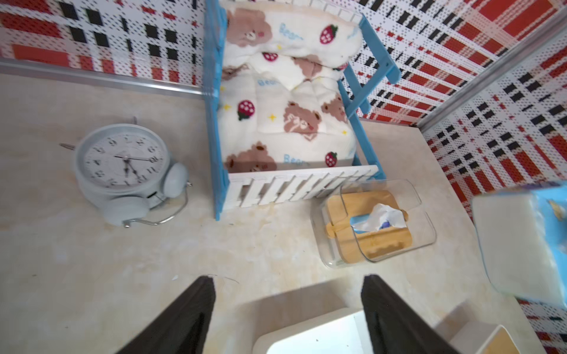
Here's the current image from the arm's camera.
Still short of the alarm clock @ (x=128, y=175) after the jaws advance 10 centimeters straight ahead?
Yes.

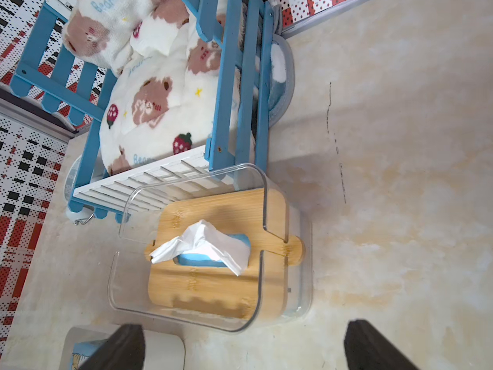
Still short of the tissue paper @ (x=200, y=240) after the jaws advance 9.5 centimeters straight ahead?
Yes.

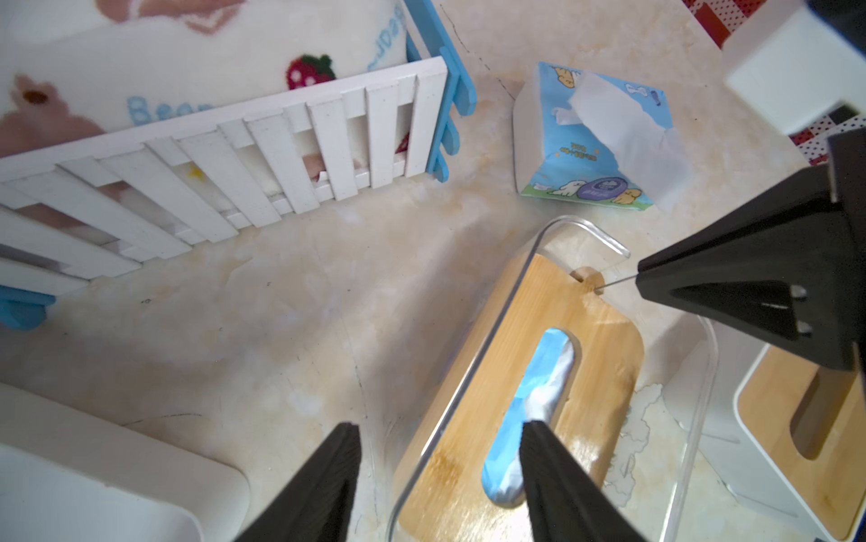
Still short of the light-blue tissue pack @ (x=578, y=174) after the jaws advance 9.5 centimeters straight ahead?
Yes.

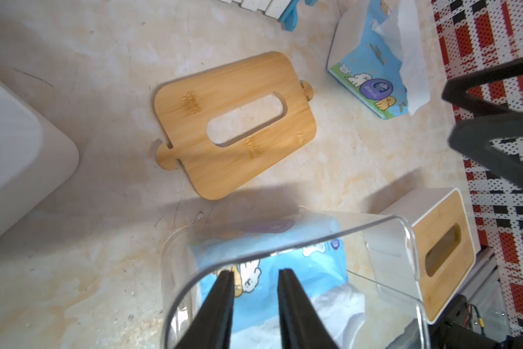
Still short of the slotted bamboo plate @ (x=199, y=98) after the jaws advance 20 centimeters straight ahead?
No.

